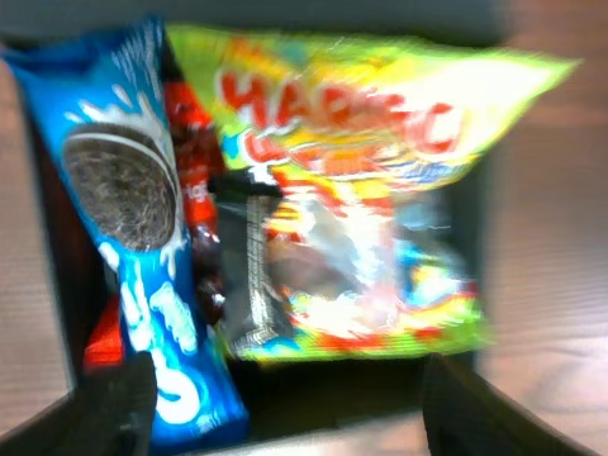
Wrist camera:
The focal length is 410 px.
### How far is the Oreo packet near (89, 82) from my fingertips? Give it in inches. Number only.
4.0

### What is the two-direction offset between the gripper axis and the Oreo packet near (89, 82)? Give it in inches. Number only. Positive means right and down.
-2.3, -2.3

